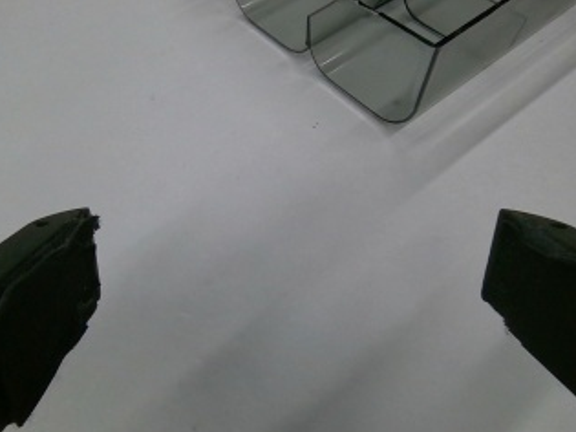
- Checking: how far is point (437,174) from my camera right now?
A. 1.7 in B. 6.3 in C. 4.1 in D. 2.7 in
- B. 6.3 in
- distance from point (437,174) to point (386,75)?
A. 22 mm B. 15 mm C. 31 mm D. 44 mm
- D. 44 mm
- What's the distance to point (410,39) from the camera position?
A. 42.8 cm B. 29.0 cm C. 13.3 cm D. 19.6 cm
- C. 13.3 cm
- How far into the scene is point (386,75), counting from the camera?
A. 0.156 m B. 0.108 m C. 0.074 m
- A. 0.156 m
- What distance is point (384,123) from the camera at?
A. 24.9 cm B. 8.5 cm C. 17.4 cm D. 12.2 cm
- C. 17.4 cm
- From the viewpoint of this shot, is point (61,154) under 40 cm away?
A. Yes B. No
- A. Yes
